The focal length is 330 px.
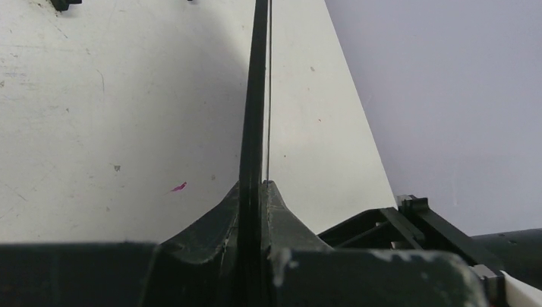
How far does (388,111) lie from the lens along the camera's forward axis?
0.716 m

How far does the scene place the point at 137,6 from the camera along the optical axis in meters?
0.299

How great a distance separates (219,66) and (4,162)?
22.8 centimetres

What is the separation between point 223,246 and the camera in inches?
3.01

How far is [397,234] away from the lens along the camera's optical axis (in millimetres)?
181

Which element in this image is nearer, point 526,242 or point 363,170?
point 526,242

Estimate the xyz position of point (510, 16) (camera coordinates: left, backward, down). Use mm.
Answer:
(-422, -570, -241)

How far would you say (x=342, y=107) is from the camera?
0.615 m

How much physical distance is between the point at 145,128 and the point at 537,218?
2.294 ft

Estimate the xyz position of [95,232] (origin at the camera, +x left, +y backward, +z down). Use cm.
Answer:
(11.7, -21.8, 5.2)

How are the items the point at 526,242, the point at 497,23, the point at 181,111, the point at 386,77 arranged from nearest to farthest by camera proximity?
the point at 526,242, the point at 181,111, the point at 497,23, the point at 386,77

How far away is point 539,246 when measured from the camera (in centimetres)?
16.1

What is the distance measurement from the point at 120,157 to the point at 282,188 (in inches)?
7.94

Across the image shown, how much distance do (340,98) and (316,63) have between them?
0.085 m

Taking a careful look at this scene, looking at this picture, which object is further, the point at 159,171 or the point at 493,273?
the point at 159,171

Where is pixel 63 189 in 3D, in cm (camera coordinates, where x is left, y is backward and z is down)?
(13.4, -21.0, 2.3)

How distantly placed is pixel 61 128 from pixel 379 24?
2.154 feet

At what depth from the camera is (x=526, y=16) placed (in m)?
0.558

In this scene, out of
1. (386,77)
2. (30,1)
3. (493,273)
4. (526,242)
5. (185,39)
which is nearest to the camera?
(493,273)

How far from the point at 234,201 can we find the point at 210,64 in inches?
10.78

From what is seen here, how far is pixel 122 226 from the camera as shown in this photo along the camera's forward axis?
0.233 metres

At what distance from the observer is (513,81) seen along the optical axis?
0.586m

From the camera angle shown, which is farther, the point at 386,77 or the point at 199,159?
the point at 386,77
